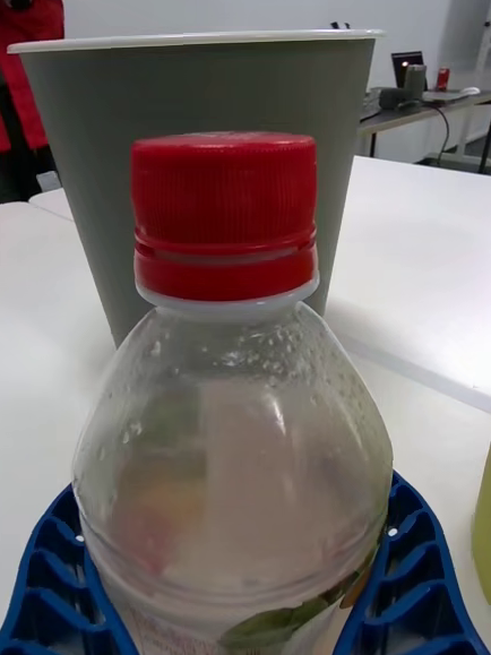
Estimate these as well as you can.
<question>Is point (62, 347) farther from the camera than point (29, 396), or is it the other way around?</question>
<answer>point (62, 347)</answer>
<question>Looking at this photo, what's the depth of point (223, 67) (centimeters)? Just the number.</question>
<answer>17.4</answer>
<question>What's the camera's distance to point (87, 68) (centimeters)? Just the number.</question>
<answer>17.9</answer>
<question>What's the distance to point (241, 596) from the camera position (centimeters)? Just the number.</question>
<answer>8.2</answer>
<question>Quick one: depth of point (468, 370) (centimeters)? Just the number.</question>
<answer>35.3</answer>
